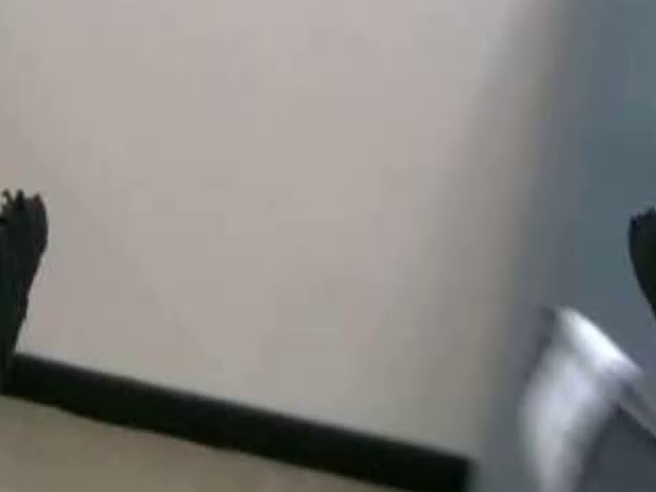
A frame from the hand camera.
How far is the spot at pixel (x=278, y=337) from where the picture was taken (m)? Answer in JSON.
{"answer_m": 0.883}
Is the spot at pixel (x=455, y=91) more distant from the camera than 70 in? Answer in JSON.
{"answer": false}
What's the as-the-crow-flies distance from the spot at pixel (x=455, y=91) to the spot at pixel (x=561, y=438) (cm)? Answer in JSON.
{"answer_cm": 40.1}
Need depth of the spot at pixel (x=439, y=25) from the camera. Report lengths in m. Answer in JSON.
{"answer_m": 0.802}
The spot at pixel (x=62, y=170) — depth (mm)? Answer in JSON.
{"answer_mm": 839}
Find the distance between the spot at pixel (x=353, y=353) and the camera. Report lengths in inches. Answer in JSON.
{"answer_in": 34.9}
